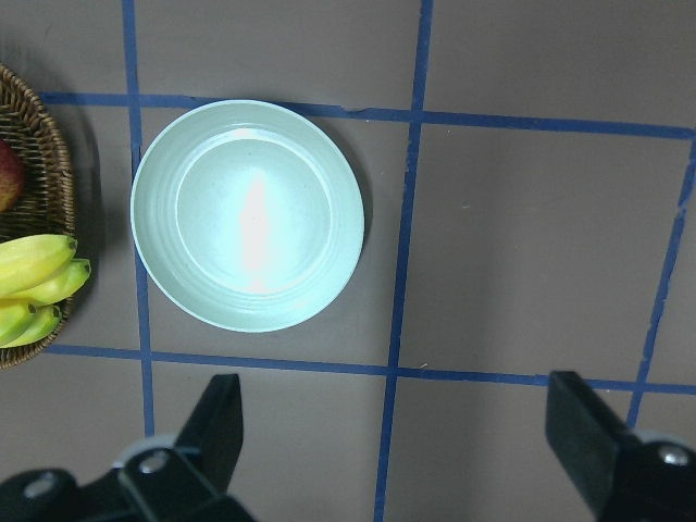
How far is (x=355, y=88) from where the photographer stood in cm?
42.4

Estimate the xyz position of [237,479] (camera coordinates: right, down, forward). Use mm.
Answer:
(-125, 230, 532)

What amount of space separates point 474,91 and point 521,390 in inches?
11.20

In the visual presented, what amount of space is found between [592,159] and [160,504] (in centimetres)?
43.9

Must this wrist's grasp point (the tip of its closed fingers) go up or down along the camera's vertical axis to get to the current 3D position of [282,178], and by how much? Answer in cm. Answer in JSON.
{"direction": "up", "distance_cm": 10.8}

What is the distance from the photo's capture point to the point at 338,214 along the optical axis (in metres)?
0.44

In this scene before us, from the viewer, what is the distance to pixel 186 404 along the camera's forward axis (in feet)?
1.67

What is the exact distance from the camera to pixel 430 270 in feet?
1.53

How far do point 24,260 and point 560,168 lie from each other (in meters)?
0.43

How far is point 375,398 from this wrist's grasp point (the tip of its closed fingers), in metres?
0.36

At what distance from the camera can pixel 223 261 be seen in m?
0.46

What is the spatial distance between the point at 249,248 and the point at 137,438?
24.1cm

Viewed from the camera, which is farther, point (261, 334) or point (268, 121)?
point (261, 334)

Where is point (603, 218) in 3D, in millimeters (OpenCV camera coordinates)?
(217, -37, 448)

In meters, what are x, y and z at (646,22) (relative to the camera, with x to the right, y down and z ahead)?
(0.232, -0.190, 0.405)

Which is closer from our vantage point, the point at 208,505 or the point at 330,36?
the point at 208,505

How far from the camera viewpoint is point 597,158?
1.425ft

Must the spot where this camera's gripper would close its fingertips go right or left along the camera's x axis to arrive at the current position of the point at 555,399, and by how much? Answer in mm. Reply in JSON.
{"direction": "right", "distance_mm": 43}

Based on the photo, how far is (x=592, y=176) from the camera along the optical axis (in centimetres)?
43.9

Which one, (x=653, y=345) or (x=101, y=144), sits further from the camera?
(x=653, y=345)

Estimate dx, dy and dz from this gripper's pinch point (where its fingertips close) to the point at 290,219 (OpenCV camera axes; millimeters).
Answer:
(-70, -74, 291)

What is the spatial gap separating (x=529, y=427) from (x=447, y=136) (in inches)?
11.75

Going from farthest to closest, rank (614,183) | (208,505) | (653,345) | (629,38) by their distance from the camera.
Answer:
1. (653,345)
2. (614,183)
3. (629,38)
4. (208,505)

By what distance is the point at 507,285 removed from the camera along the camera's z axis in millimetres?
467

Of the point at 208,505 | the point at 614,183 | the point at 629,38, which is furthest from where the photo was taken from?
the point at 614,183

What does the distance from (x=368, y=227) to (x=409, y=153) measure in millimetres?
74

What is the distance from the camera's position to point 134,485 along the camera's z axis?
0.09 metres
